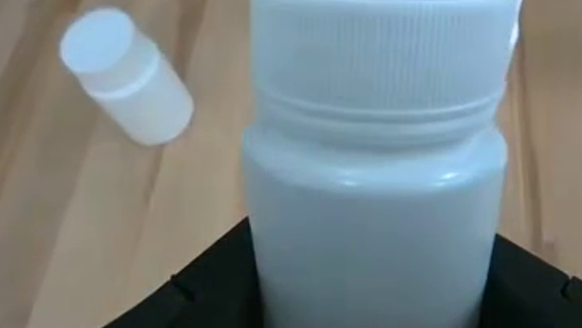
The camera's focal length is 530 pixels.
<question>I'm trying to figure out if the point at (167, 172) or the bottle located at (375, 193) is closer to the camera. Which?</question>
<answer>The bottle located at (375, 193).</answer>
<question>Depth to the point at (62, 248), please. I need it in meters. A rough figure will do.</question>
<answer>Roughly 0.28 m.</answer>
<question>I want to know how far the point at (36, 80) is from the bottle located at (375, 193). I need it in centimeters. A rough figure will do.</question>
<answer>Roughly 32 cm.</answer>
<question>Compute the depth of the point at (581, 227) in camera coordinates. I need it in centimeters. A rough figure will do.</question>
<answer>Roughly 23 cm.</answer>
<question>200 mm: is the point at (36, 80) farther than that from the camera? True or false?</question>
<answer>True.</answer>
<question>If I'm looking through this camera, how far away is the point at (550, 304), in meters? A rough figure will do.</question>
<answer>Roughly 0.07 m.</answer>
